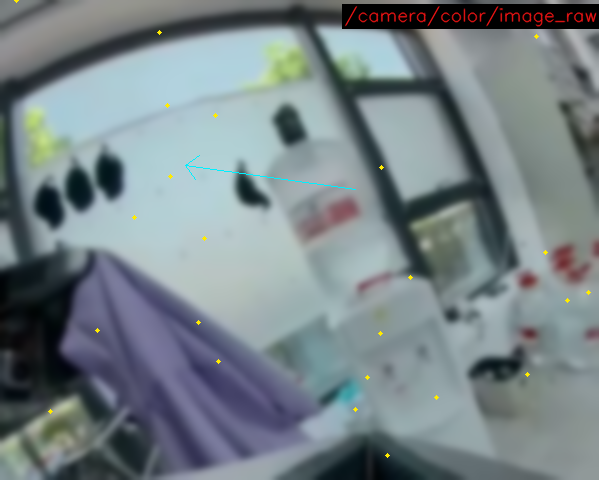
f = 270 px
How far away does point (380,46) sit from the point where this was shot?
Looks like 192 cm.
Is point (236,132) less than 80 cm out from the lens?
Nope.
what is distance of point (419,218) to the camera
The depth is 153 cm.
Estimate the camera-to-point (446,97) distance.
I'd say 183 cm.
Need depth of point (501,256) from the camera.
The depth is 174 cm.
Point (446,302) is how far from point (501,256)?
Estimated: 70 cm.
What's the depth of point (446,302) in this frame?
It's about 153 cm away.
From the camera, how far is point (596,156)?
It's 113 cm away.
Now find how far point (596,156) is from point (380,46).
About 169 cm apart.
